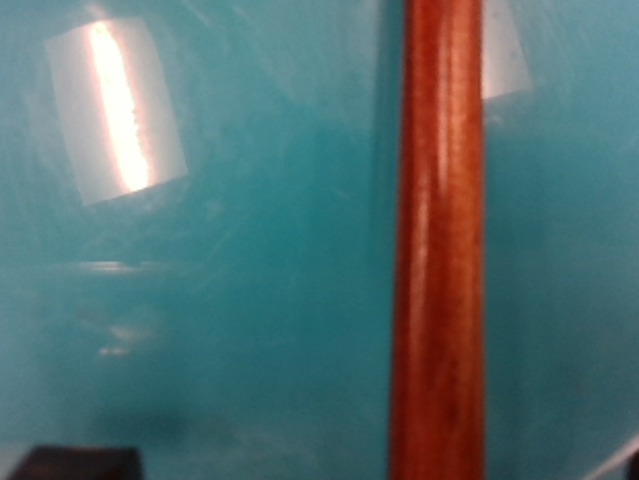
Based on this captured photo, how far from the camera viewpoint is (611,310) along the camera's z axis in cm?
7.3

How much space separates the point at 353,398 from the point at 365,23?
44mm

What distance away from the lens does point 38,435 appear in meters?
0.075

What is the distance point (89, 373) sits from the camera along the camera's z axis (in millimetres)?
75

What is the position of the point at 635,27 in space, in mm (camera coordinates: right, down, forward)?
(37, -25, 72)

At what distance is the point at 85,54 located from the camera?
7.4cm

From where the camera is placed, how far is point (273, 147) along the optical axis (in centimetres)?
7.4

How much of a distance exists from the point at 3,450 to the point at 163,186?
3.6 cm

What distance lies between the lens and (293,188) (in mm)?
74

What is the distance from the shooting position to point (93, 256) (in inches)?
2.94

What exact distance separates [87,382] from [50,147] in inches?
1.09

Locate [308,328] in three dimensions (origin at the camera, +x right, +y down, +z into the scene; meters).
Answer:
(-0.001, 0.010, 0.075)

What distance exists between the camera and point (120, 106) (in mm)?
74

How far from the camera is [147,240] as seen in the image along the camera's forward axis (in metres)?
0.075

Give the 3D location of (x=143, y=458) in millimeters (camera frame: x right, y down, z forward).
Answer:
(-21, 26, 75)

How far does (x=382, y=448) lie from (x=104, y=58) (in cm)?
5.6

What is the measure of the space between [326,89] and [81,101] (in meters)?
0.028
